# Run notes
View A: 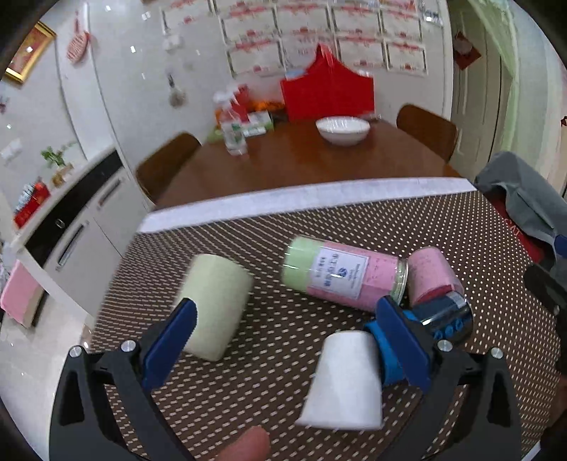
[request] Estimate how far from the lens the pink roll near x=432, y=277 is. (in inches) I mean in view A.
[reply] 7.6 inches
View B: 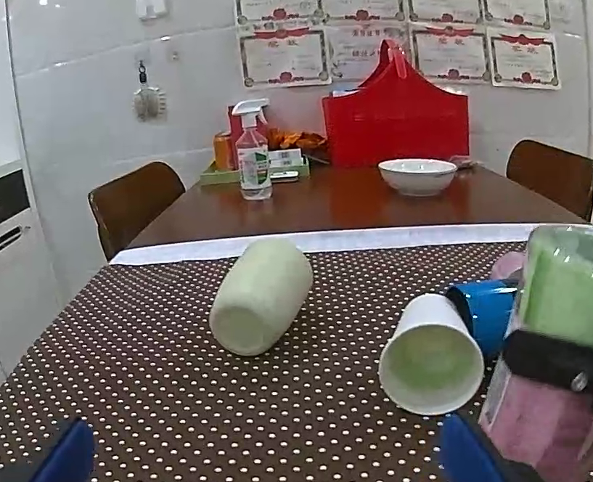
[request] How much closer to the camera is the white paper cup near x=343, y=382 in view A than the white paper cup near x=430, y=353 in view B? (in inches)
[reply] 6.8 inches
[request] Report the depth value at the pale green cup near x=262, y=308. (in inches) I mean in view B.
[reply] 14.4 inches
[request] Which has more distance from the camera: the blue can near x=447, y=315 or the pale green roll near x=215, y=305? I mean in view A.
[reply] the pale green roll
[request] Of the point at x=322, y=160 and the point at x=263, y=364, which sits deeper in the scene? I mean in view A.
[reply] the point at x=322, y=160
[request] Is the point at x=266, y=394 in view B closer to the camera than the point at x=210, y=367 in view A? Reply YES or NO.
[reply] NO
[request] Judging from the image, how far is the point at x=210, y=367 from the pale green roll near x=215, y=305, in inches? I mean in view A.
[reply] 3.3 inches
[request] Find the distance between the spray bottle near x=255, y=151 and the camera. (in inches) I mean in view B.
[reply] 37.1 inches
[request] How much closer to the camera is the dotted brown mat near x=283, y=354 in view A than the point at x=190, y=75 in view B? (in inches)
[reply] 45.4 inches
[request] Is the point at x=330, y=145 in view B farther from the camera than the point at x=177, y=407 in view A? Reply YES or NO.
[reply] YES
